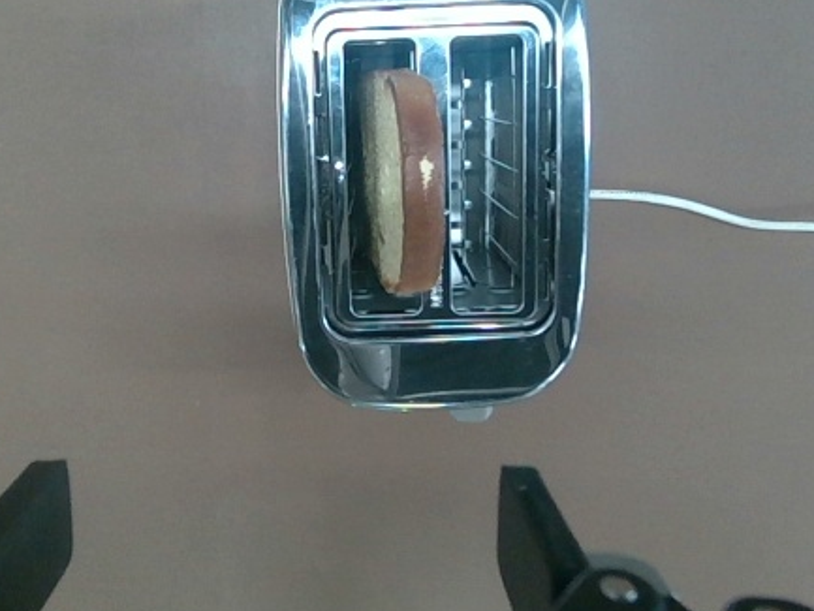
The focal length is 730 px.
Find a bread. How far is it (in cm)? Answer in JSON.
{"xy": [401, 121], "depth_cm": 31.3}
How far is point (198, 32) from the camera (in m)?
0.530
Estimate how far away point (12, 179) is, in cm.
55.4
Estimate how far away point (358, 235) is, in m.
0.376
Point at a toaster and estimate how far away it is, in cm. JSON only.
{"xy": [469, 2], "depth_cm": 34.6}
